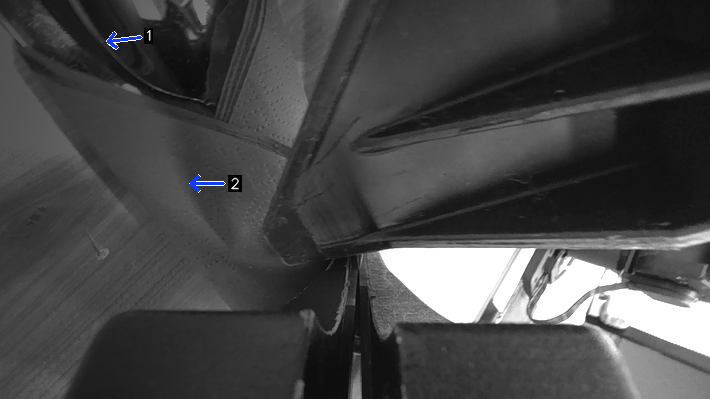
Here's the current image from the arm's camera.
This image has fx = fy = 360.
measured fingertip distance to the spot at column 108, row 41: 10.5cm
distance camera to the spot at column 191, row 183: 9.0cm
